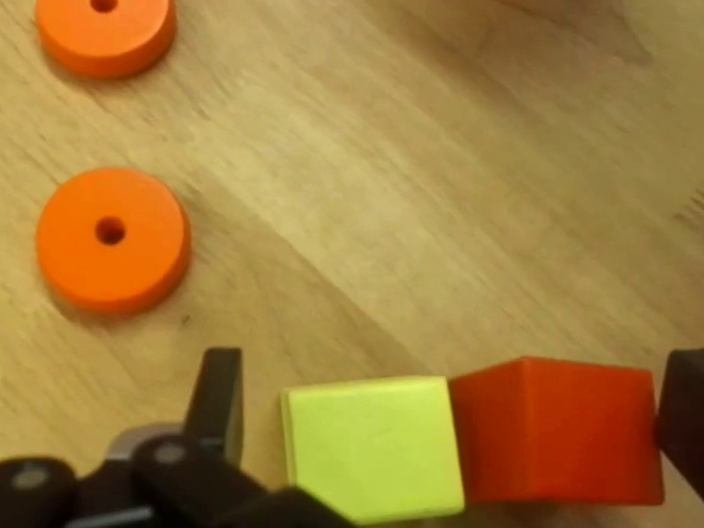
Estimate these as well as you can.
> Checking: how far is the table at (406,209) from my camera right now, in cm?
Somewhere near 20.8 cm.
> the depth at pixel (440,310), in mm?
Maybe 201 mm.
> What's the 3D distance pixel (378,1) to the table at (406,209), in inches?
I'd say 2.5 in.
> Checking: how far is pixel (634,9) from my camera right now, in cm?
Looks like 23.8 cm.
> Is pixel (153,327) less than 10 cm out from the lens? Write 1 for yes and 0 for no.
0
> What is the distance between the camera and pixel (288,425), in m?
That's 0.162 m.
